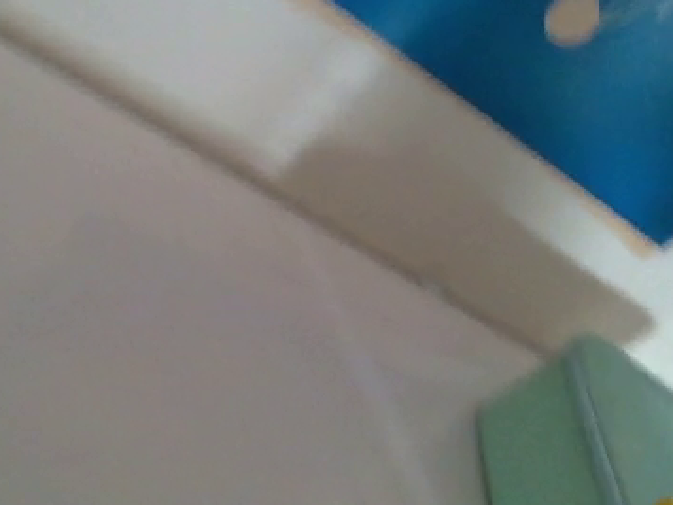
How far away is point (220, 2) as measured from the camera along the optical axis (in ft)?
1.584

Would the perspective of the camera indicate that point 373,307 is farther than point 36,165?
Yes

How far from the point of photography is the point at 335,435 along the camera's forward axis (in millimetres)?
427

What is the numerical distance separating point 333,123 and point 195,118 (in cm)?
10.1

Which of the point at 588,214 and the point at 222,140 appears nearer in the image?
the point at 222,140

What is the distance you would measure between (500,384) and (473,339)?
4.3cm

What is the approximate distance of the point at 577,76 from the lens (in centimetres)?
54.7

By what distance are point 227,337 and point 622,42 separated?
1.120 ft

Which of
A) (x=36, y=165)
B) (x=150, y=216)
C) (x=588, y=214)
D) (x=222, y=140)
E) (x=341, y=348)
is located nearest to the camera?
(x=36, y=165)

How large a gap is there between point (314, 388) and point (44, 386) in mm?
173

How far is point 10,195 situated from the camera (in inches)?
14.76

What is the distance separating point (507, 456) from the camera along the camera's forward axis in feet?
1.609

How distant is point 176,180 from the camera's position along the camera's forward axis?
0.484 meters

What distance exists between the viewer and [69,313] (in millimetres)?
351

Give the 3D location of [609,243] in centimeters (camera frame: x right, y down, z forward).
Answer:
(22.7, -0.8, 65.2)

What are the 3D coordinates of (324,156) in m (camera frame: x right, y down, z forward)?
(-0.010, -0.073, 0.566)

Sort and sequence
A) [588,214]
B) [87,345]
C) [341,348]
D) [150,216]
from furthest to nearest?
[588,214] > [341,348] > [150,216] > [87,345]

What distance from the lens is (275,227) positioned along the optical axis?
530mm

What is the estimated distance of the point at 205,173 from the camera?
1.688 feet

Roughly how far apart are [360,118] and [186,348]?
23.9 centimetres

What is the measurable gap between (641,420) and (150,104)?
1.281ft

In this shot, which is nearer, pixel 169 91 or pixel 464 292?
pixel 169 91

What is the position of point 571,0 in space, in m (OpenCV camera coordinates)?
(0.153, -0.166, 0.510)
